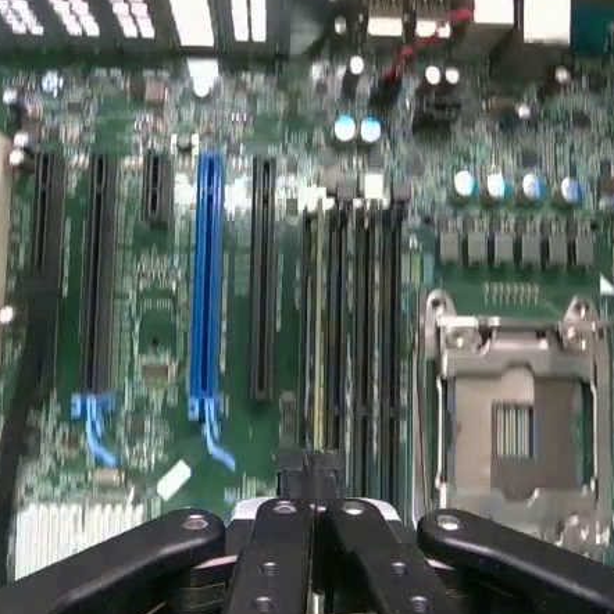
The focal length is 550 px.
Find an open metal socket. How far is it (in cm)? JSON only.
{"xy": [516, 425], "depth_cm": 20.4}
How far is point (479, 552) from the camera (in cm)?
9.4
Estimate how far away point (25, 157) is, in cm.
20.1
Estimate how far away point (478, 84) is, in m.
0.217
